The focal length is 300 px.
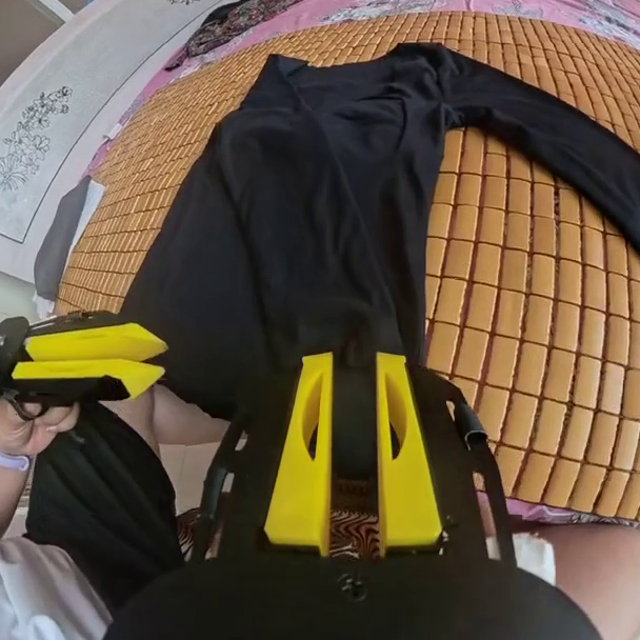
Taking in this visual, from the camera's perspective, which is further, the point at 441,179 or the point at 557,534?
the point at 441,179

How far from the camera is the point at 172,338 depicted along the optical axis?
0.347m

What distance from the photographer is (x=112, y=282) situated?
46.9cm

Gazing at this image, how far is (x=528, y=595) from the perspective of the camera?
0.098 ft

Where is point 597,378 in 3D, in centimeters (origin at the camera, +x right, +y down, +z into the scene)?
(21.7, 4.0, 16.5)

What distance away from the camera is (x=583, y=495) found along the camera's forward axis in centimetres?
14.5

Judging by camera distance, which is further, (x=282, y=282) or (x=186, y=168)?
(x=186, y=168)

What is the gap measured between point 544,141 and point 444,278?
0.200 m

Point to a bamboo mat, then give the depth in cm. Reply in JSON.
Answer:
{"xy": [576, 335], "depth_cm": 18.2}

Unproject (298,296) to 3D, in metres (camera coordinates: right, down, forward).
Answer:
(-0.021, -0.023, 0.284)

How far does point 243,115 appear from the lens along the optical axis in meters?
0.428

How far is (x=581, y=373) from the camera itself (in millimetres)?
172

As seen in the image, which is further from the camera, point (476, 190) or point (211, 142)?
point (211, 142)

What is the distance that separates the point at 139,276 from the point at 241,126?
0.280 meters

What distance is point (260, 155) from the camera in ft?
1.221

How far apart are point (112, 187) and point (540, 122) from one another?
2.963ft

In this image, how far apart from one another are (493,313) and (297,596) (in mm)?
238

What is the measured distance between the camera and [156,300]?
377 mm
